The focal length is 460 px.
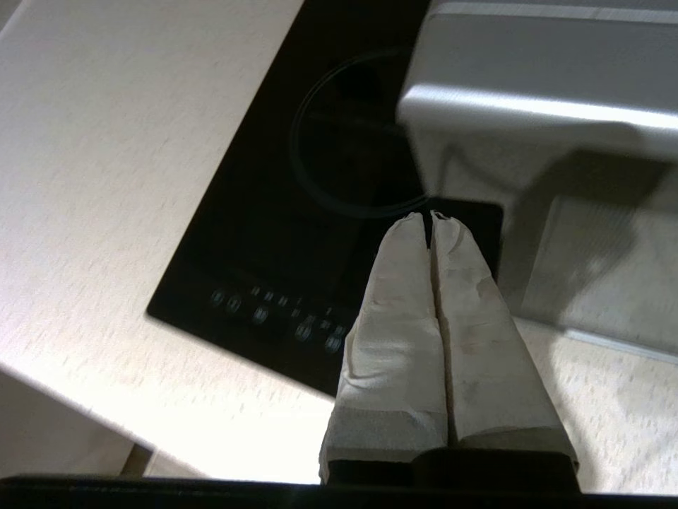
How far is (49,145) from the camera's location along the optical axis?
592 millimetres

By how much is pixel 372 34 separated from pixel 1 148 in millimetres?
492

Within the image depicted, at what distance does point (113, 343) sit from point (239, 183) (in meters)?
0.20

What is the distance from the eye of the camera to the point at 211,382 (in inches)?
16.48

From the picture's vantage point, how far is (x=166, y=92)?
1.839 feet

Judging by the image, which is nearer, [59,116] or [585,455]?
[585,455]

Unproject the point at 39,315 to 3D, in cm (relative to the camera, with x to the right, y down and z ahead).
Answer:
(-31.3, 6.4, 50.8)

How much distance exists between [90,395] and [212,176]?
243 millimetres

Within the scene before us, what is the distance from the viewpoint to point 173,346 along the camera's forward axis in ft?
1.45

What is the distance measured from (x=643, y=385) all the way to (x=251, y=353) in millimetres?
314

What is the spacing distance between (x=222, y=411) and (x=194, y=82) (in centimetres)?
37.4

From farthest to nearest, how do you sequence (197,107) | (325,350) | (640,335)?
(197,107) → (325,350) → (640,335)

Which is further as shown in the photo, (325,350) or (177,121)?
(177,121)

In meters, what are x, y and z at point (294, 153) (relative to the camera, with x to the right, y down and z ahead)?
(-0.043, -0.102, 0.466)

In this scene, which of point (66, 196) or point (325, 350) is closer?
point (325, 350)

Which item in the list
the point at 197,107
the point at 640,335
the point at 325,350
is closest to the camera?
the point at 640,335

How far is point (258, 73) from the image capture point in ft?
1.72

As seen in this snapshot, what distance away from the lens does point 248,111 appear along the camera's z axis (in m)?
0.51

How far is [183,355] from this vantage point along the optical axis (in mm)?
437

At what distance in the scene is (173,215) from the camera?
494 mm

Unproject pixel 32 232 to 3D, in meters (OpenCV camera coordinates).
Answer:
(-0.346, -0.024, 0.550)

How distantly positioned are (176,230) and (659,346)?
443 millimetres

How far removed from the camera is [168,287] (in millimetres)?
463
